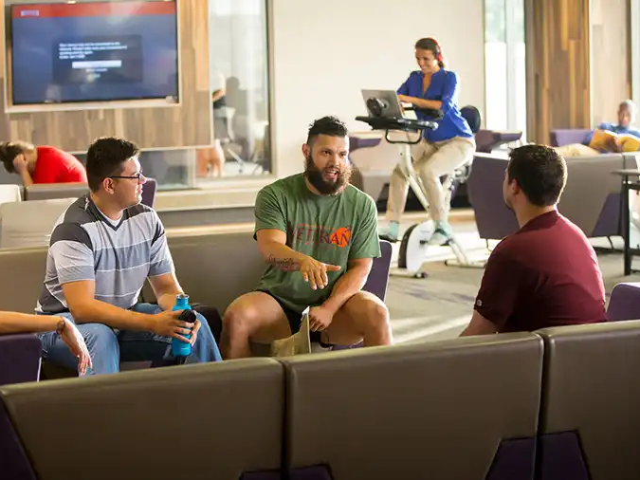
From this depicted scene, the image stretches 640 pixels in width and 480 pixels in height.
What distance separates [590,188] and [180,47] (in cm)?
443

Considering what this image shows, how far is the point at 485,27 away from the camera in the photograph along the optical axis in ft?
41.6

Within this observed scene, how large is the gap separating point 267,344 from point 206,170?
742 centimetres

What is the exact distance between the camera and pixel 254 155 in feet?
39.3

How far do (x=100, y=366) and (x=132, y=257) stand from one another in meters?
0.47

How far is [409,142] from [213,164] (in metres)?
3.91

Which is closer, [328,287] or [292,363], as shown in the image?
[292,363]

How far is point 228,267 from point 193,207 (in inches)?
261

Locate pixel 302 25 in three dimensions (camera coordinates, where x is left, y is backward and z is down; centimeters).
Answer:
(17, -1196, -210)

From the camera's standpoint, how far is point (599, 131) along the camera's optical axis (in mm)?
10564

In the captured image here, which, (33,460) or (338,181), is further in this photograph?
(338,181)

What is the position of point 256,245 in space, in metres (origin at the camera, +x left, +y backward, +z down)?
(0.24, -4.64, 0.02)

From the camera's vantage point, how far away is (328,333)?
174 inches

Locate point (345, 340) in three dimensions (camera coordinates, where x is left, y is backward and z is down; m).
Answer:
(-0.09, -4.39, 0.36)

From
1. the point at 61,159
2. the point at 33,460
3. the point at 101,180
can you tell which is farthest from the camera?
the point at 61,159

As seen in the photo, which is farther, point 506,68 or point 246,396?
point 506,68

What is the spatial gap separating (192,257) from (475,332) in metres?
1.47

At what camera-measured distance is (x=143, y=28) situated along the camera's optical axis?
1110 centimetres

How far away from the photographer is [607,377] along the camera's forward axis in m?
3.03

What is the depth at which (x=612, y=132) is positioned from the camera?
1076cm

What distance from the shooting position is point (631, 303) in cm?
377

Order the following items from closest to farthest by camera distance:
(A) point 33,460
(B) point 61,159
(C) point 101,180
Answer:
(A) point 33,460 → (C) point 101,180 → (B) point 61,159

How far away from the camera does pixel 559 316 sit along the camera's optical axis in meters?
3.37
